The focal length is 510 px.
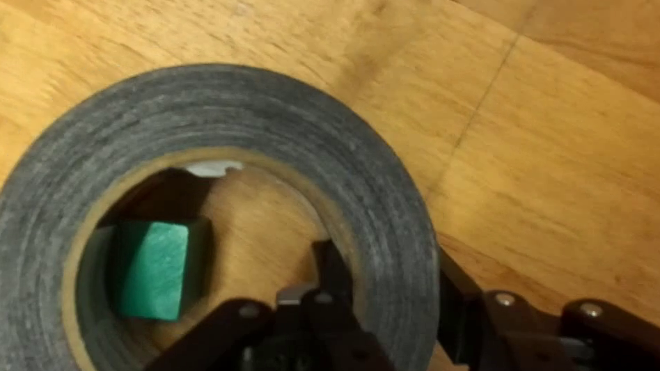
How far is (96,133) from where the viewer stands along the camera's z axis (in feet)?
0.46

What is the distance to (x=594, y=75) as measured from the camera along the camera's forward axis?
0.622 feet

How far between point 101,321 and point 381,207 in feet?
0.31

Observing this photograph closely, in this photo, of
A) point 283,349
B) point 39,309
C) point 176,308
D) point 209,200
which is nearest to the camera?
point 283,349

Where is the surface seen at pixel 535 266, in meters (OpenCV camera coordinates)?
(0.075, 0.030, 0.194)

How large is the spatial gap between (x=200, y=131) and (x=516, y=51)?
117mm

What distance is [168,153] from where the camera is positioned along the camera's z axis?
0.467ft

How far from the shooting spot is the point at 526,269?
194mm

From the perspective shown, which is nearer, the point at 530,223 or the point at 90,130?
the point at 90,130

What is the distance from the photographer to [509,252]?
194 mm

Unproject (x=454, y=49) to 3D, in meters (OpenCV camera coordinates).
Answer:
(0.044, -0.049, 0.191)

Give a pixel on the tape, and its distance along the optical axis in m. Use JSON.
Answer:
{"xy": [23, 269], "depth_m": 0.138}

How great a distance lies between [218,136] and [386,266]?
0.201ft

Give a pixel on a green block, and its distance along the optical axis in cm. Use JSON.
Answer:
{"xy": [152, 270], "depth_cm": 16.3}

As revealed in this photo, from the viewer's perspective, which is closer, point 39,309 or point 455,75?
point 39,309

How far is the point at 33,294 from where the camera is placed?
13.8cm

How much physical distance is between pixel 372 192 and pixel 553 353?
0.07 meters

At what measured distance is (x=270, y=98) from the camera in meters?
0.15

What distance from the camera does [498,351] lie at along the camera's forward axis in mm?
103
